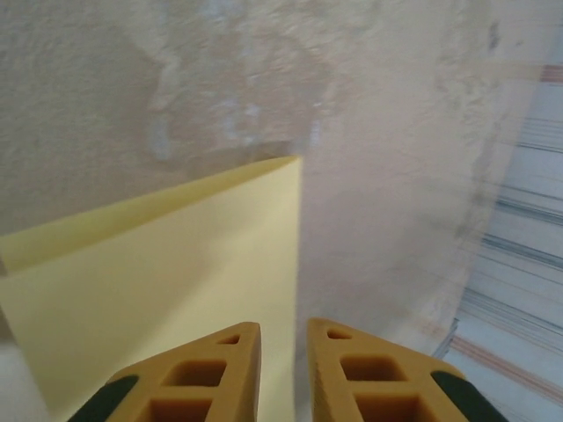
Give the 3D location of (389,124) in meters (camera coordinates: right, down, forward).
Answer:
(0.063, -0.047, 0.192)

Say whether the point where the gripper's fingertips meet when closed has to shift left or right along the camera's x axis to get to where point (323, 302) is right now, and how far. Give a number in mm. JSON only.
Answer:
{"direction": "right", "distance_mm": 26}

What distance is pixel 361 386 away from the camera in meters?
0.059

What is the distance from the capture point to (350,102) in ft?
0.514

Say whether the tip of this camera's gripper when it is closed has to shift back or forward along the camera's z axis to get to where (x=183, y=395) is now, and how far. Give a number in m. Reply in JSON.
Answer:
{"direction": "back", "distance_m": 0.035}

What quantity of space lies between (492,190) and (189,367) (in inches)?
22.13

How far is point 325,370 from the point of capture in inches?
2.55

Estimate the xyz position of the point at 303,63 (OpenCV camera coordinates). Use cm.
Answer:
(1.0, -5.4, 12.6)

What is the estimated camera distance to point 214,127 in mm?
106

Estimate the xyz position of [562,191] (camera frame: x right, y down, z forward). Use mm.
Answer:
(459, -28, 547)

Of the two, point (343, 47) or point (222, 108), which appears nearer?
point (222, 108)

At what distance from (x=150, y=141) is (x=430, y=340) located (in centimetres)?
55.4

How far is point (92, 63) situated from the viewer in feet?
0.249

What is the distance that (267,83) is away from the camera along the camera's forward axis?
116mm

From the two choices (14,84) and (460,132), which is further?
(460,132)

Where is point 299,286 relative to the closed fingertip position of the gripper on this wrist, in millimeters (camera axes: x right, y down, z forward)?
(10, 5, 80)

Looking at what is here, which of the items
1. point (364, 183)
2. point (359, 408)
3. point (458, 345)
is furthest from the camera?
point (458, 345)

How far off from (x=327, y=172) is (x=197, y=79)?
0.269ft

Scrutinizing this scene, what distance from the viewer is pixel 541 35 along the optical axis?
1.390 feet

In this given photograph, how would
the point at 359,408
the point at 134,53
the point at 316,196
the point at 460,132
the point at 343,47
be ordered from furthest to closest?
the point at 460,132
the point at 316,196
the point at 343,47
the point at 134,53
the point at 359,408

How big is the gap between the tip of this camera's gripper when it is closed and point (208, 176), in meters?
0.053

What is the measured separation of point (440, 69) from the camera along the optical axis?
0.222 metres

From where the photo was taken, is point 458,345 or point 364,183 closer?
point 364,183

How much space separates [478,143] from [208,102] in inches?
13.92

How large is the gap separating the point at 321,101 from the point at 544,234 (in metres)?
0.614

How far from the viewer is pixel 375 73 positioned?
0.541 ft

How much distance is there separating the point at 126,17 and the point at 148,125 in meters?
0.025
